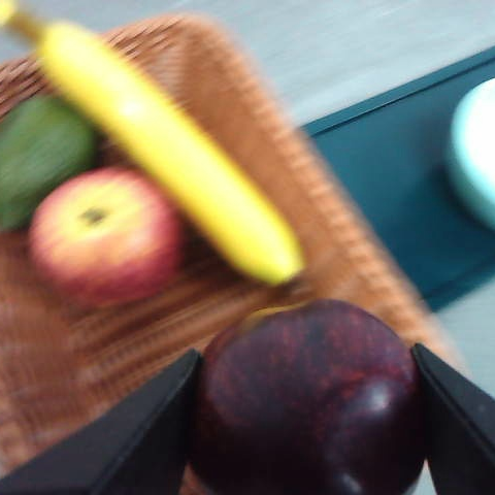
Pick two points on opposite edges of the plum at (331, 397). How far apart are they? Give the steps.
True span: about 4.8 cm
Endpoints: (198, 397), (421, 397)
Span in pixels = 421 - 198 = 223 px
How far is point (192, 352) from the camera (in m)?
0.119
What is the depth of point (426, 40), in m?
0.407
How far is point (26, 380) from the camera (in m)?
0.218
